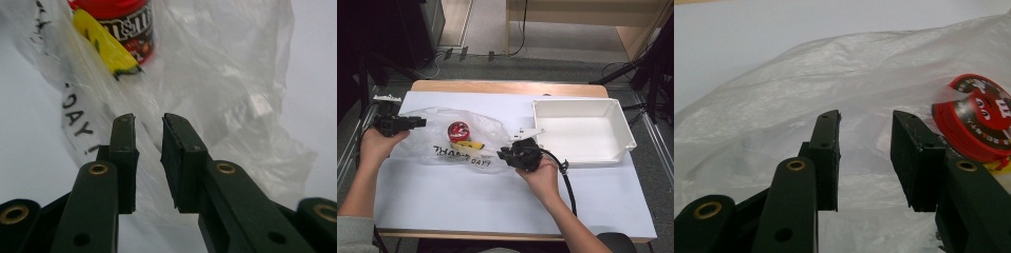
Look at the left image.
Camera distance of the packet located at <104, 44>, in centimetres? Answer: 16.9 centimetres
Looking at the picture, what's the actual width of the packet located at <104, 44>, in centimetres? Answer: 1.6 centimetres
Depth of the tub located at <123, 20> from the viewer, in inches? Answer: 7.2 inches
